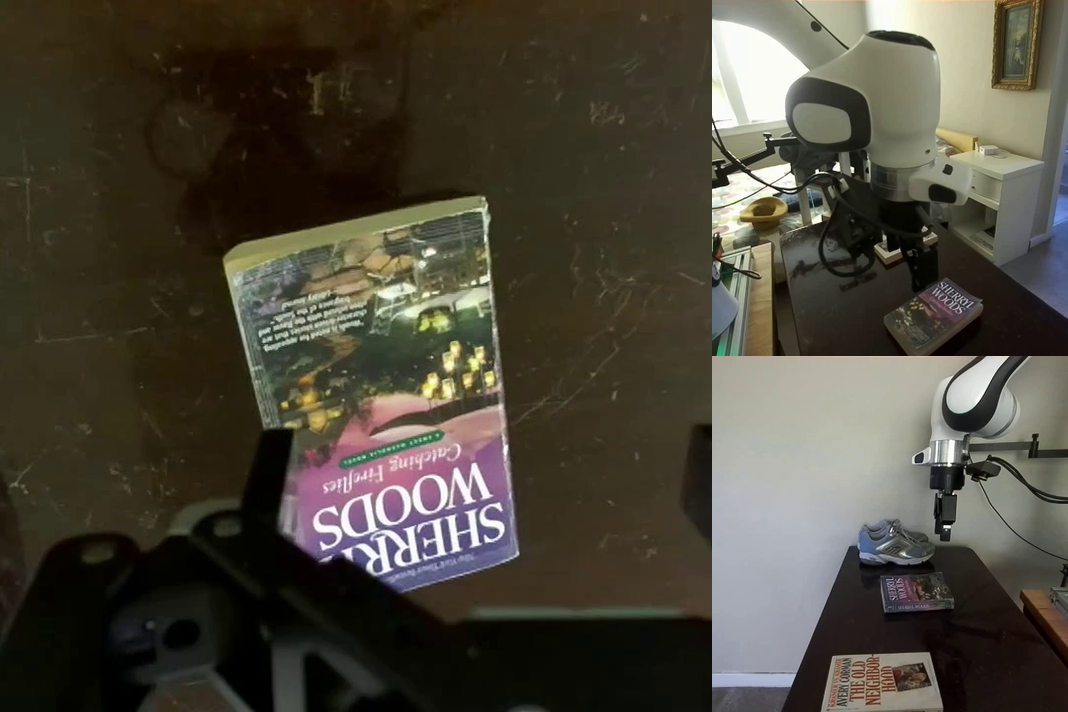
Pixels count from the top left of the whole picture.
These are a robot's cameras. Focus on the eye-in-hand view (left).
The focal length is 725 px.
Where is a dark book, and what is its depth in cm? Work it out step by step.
Pixel: (385, 385)
Edges: (270, 427), (501, 378)
Span in the image = √((501 − 270)² + (427 − 378)²) = 236 px
Physical span ≈ 10.0 cm
Depth = focal length × physical span / span in the image = 725 × 10.0 / 236 = 30.7 cm
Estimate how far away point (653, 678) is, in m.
0.085
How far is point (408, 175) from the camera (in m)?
0.302
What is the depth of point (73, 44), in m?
0.266
